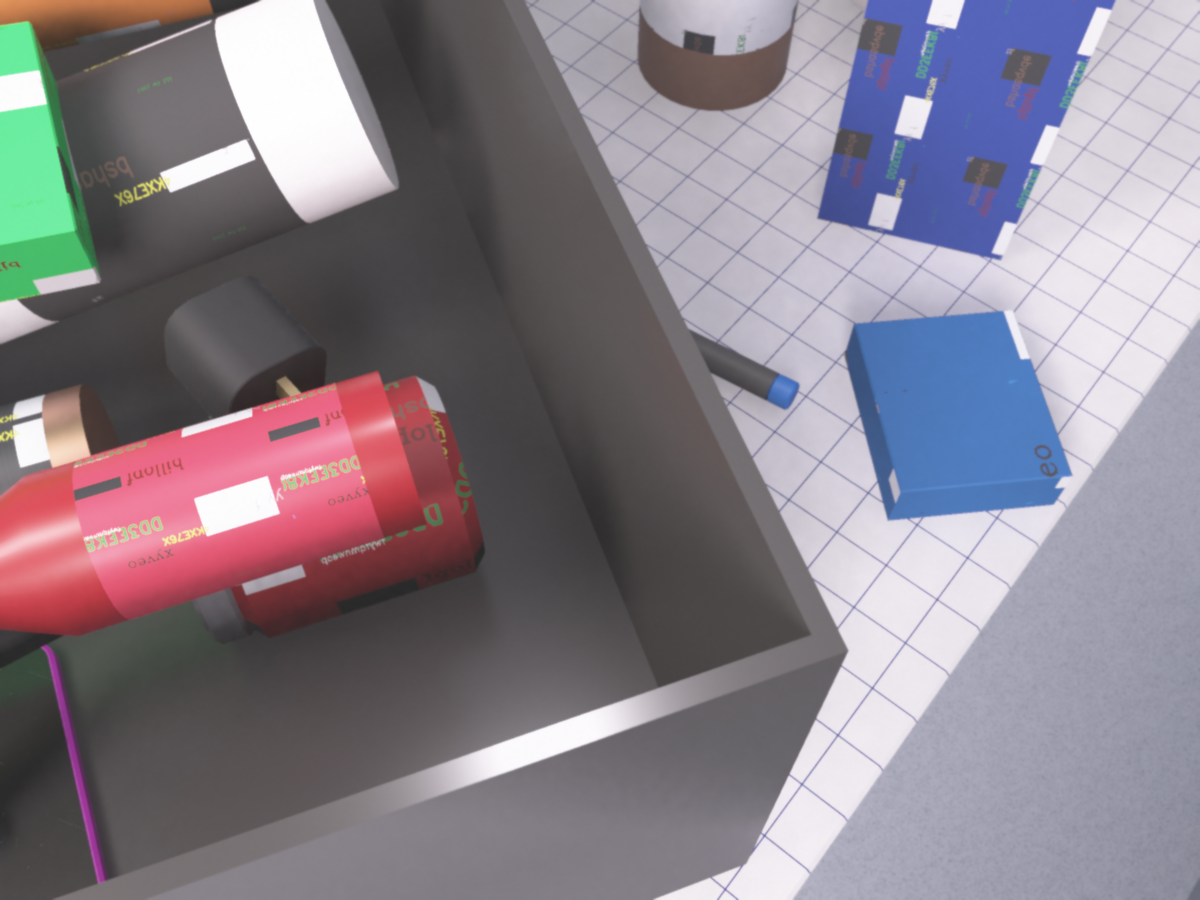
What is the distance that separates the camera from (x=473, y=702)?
1.654 ft

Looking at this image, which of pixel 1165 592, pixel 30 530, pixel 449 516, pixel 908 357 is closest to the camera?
pixel 30 530

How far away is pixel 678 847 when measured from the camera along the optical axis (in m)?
0.403

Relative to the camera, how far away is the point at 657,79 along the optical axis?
0.689 meters

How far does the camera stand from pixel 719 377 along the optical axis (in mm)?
589

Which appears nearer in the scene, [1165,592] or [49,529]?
[49,529]

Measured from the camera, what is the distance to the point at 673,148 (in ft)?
2.211

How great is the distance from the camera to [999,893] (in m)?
1.161

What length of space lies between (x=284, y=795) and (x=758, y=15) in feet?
1.470

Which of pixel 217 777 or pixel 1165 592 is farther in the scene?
pixel 1165 592

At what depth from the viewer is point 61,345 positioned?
0.598m

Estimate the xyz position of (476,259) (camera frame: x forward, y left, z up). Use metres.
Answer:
(0.628, 0.064, 0.098)

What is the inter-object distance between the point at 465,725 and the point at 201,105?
26.5cm

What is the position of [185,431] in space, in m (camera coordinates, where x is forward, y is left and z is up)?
(0.402, 0.137, 0.006)

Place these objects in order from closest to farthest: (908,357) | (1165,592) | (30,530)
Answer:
(30,530), (908,357), (1165,592)

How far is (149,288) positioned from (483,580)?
240 millimetres

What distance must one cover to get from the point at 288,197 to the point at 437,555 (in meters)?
0.155

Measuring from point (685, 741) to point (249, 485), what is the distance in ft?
0.559

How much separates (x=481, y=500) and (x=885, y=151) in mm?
260

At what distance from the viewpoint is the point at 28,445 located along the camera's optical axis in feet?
1.596

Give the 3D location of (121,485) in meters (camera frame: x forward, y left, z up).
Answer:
(0.385, 0.152, -0.011)

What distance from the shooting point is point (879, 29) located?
0.538 meters

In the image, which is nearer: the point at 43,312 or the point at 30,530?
the point at 30,530
